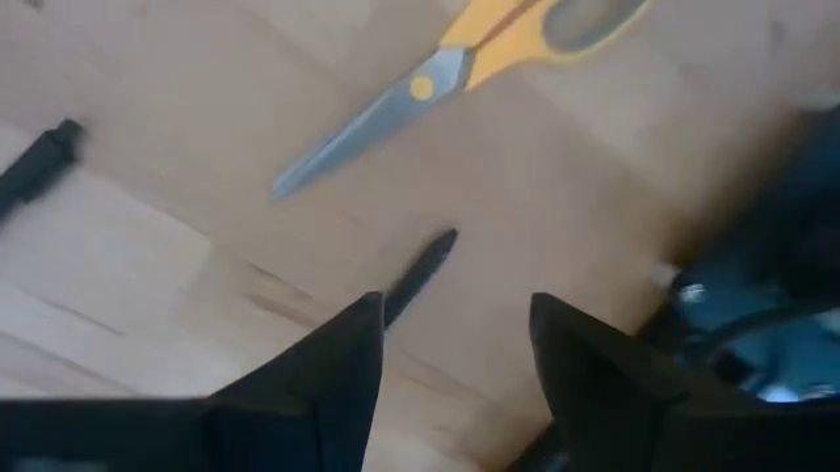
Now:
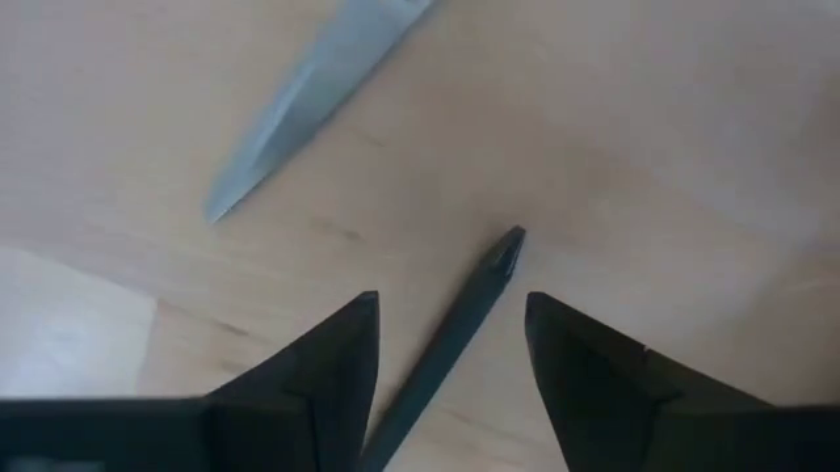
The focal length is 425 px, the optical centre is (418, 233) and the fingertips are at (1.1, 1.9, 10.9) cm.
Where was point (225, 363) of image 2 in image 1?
[250, 295]
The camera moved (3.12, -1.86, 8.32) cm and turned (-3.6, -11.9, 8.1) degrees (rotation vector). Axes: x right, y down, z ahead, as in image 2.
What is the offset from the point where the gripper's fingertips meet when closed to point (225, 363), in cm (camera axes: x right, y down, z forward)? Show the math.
Match in image 1: (250, 295)
Lens distortion: small
Corrected for the turn = (250, 295) rotated by (3.6, 11.9, -8.1) degrees = (354, 281)
Shift in x = 354 − 225 = 129 px
Pixels from centre = 354 − 418 = -64 px
Depth = (focal length × move right − pixels from centre × move ahead) / shift = (425 × 3.12 − (-64) × 8.32) / 129 = (1326 − (-532.48)) / 129 = 1858.48 / 129 = 14.4 cm
Right of the camera = (x − centre x) × depth / focal length = (225 − 418) × 14.4 / 425 = -6.5 cm
Down from the camera = (y − centre y) × depth / focal length = (363 − 233) × 14.4 / 425 = 4.4 cm
Offset = (right, down, depth) − fingertips = (-6.5, 4.4, 14.4) − (1.1, 1.9, 10.9) = (-7.6, 2.5, 3.5) cm
Would closing now pinch that exact spot? no
